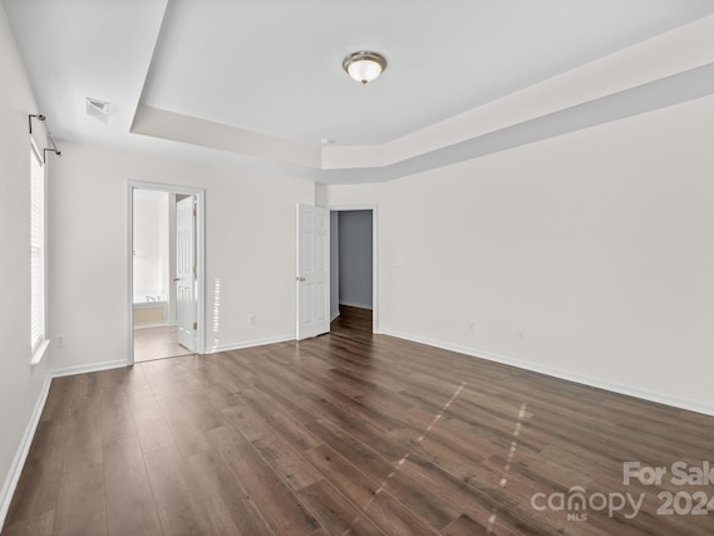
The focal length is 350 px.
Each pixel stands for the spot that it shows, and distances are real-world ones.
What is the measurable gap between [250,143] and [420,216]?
8.63 ft

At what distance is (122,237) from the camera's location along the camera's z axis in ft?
13.6

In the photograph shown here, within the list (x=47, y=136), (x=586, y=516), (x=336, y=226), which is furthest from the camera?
(x=336, y=226)

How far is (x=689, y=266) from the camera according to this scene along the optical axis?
3064 millimetres

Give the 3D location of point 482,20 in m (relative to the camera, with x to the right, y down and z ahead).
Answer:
(0.86, -1.71, 2.45)

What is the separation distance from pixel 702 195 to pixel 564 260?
119 cm

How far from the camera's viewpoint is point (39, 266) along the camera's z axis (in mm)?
3411

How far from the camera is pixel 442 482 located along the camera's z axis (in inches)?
79.8

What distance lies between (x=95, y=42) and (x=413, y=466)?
3.34m

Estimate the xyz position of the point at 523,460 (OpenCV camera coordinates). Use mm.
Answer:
(1064, 1227, 2272)

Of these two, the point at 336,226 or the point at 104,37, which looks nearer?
the point at 104,37

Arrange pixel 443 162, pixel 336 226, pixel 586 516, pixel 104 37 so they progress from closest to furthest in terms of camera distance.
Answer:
pixel 586 516 < pixel 104 37 < pixel 443 162 < pixel 336 226

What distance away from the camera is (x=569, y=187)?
380 centimetres

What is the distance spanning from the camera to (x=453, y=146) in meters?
4.18

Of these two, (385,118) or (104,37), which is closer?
(104,37)

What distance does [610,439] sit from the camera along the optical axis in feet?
8.33

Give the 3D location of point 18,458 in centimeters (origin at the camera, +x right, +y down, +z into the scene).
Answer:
(-205, 115, 210)

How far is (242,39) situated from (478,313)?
12.9ft

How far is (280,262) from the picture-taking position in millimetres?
5484

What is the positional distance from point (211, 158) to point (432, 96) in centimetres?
281

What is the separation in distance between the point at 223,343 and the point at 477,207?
3906 millimetres

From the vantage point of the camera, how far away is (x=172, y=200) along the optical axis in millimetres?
6479

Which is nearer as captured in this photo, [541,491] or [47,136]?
[541,491]
